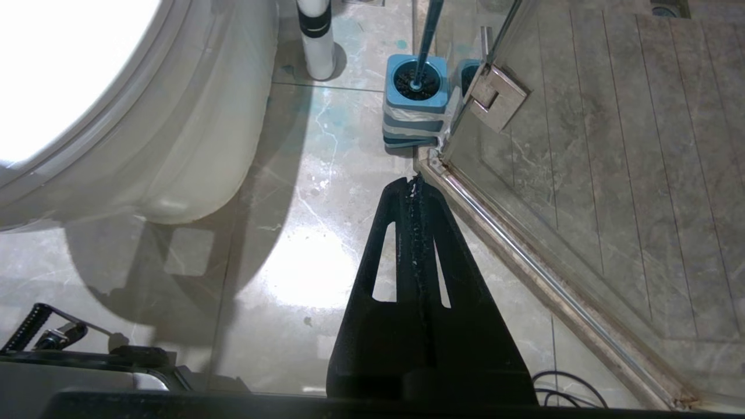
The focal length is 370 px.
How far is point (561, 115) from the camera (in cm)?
42.1
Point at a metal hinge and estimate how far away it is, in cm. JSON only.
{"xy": [495, 95], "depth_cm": 45.9}
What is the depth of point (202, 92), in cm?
42.4
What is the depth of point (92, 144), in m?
0.296
